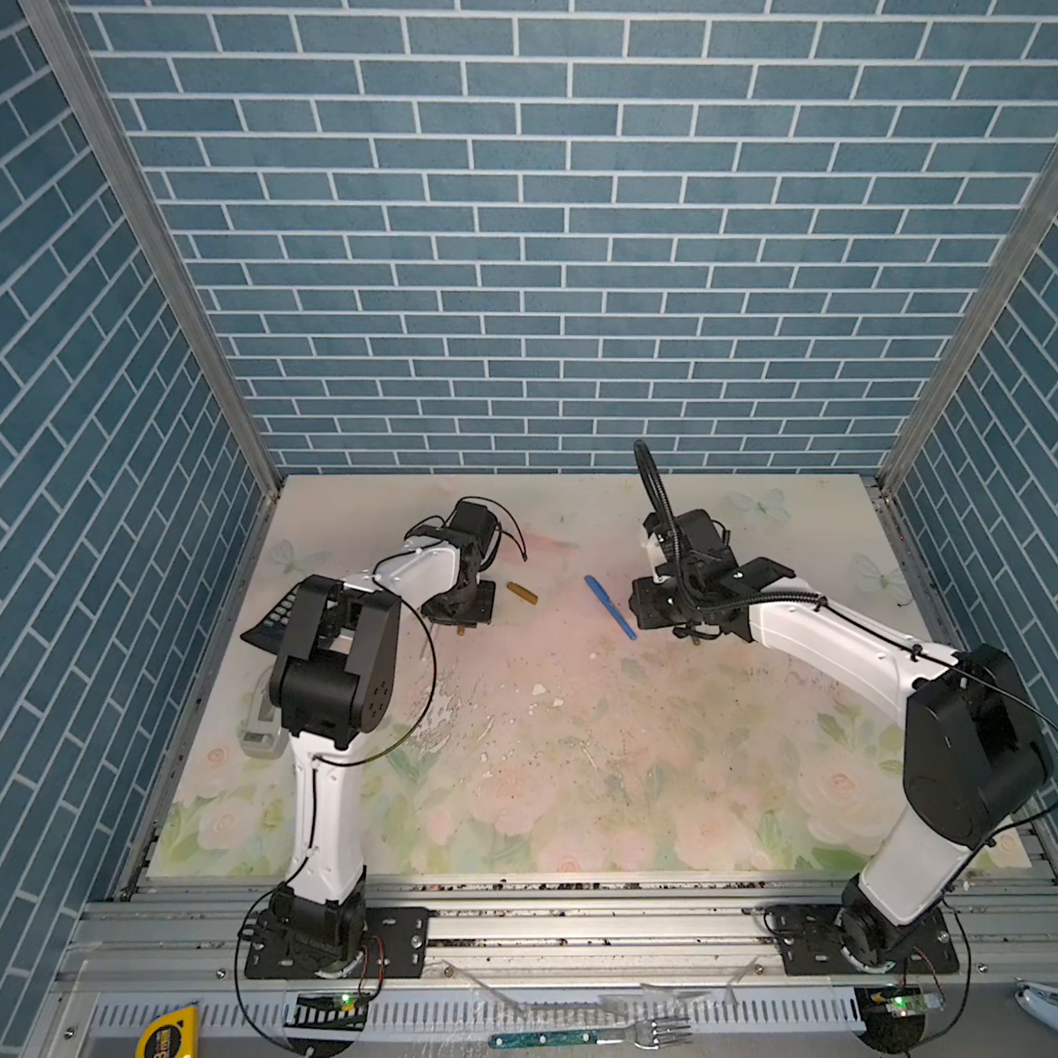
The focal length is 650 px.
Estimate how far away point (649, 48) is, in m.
0.741
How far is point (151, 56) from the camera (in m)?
0.753
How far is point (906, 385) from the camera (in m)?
1.117
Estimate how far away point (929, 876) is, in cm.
57.0
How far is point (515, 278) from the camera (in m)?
0.956
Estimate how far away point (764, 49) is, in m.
0.745
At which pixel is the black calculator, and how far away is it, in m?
(267, 635), 0.986 m
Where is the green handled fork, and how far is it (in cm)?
(648, 1036), 69.0 cm
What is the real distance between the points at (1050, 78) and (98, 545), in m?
1.282
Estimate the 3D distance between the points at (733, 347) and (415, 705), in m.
0.746
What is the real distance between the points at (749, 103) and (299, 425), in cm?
85.9
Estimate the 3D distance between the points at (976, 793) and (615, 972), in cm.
47.6
